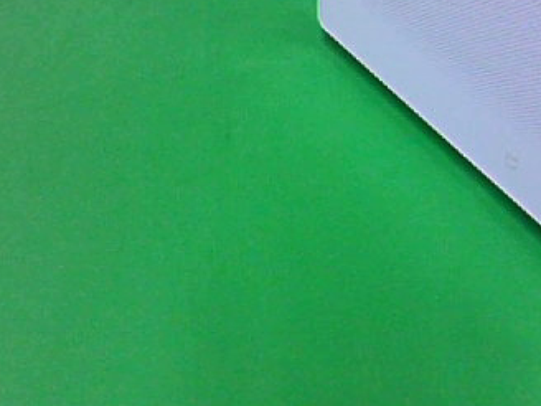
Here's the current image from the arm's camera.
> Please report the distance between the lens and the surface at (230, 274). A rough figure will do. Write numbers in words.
Forty-three centimetres.
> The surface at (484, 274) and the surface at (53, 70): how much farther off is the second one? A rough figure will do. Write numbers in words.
Thirteen centimetres.
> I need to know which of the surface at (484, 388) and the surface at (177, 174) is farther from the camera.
The surface at (177, 174).
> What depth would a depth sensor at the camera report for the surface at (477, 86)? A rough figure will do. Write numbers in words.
Forty-two centimetres.
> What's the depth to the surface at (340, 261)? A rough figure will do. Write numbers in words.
Forty-three centimetres.
